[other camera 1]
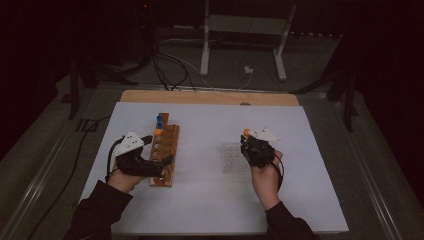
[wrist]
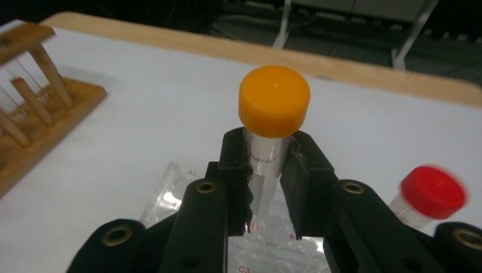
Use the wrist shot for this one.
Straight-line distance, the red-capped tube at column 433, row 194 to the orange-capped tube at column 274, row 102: eighty-seven millimetres.
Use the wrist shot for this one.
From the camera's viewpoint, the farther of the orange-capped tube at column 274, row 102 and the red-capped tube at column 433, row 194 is the red-capped tube.
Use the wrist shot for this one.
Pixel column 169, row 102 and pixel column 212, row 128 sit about seventy-three millimetres from each other.
